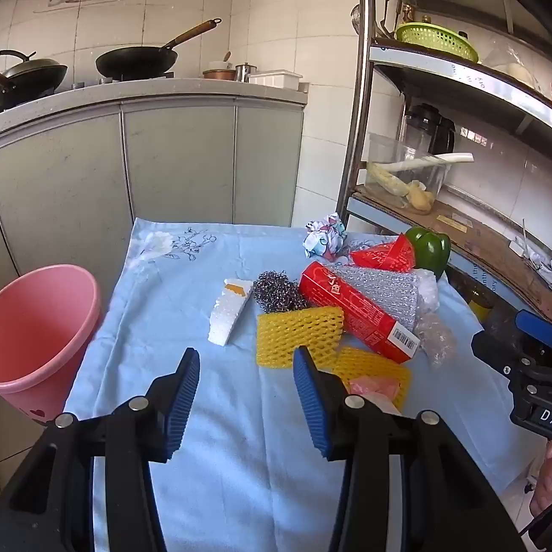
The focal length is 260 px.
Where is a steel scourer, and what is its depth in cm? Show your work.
Location: (278, 290)
Opposite edges: (253, 293), (299, 289)
Apparent size = sqrt((299 - 253)^2 + (293 - 289)^2) = 46 px
True size: about 4.6 cm
Distance from the camera = focal length * true size / apparent size = 260 * 4.6 / 46 = 26.0 cm
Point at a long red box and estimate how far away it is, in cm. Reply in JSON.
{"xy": [356, 311], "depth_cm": 22.5}
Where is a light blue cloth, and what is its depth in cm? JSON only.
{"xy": [173, 297], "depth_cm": 29.7}
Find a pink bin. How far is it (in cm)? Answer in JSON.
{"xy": [33, 335], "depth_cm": 32.6}
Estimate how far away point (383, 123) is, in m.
0.712
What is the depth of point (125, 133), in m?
0.558
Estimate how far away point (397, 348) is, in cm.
20.8
